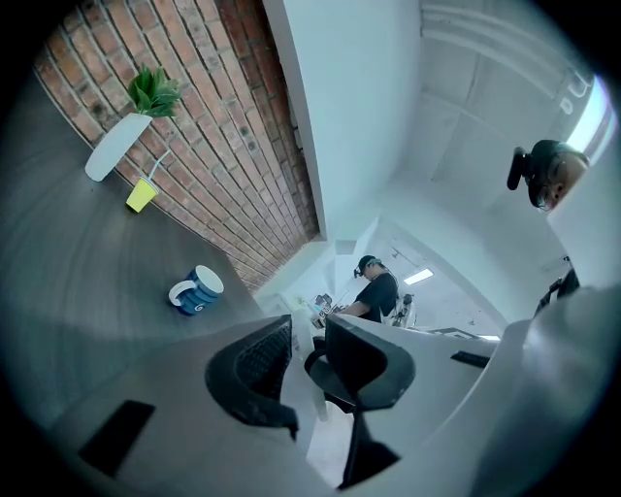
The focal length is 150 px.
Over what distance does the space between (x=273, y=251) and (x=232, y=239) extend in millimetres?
417

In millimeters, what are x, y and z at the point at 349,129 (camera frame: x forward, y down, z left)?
(678, -640, -227)

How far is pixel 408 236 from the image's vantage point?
147.9cm

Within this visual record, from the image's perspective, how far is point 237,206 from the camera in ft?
2.232

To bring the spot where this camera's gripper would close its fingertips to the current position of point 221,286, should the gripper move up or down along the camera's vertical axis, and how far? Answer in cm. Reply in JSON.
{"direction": "down", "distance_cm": 4.2}

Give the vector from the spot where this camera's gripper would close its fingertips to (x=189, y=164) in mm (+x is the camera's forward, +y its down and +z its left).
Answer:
(298, -346, 444)

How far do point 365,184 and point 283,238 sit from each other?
2.998 feet

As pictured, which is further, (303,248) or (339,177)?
(303,248)

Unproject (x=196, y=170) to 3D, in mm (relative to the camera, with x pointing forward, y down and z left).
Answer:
(441, -281, 427)

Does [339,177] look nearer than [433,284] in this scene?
Yes

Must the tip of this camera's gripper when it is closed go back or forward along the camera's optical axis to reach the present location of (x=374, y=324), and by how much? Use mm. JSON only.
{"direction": "back", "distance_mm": 30}

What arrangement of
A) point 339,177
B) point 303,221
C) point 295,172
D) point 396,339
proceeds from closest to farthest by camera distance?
1. point 396,339
2. point 295,172
3. point 339,177
4. point 303,221

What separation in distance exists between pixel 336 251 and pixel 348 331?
5.538 ft

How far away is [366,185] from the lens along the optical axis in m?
1.330

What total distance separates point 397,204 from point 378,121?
1066mm

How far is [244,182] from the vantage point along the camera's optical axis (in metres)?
0.626

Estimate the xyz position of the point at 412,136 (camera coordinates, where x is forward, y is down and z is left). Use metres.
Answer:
(1.404, -1.402, -1.345)

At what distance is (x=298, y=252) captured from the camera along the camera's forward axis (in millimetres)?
1477

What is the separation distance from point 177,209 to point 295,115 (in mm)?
638

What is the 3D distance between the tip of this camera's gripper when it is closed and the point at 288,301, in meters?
1.243

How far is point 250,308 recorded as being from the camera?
54.6cm

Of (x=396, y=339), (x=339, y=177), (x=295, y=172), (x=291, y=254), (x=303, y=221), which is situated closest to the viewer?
(x=396, y=339)

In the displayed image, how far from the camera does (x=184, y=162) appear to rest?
0.392m

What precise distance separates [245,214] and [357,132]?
818 millimetres

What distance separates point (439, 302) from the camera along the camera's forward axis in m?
3.037

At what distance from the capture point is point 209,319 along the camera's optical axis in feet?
0.967
